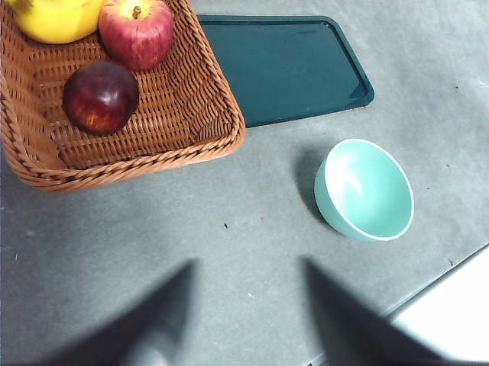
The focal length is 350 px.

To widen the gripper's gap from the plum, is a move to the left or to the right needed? right
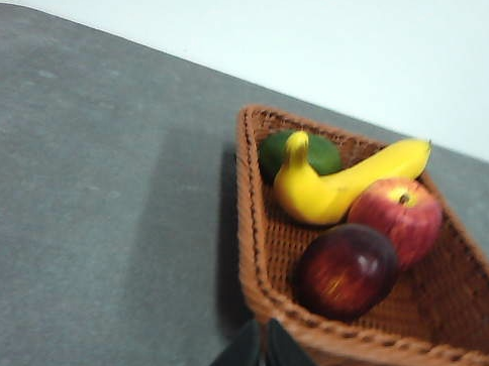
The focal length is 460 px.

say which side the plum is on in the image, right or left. right
